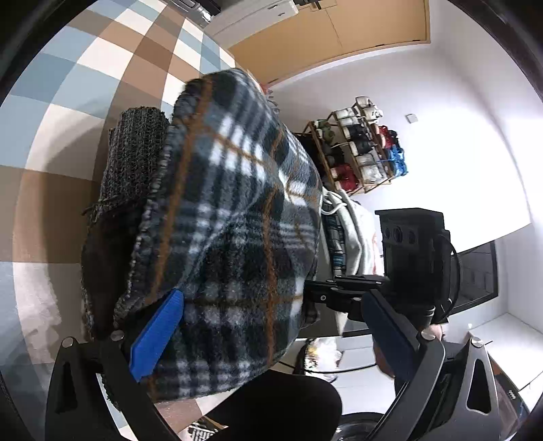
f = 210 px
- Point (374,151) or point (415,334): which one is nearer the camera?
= point (415,334)
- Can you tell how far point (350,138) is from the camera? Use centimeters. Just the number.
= 152
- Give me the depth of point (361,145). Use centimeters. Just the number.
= 149
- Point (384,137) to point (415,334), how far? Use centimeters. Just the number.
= 180
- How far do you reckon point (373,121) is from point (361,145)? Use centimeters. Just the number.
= 29
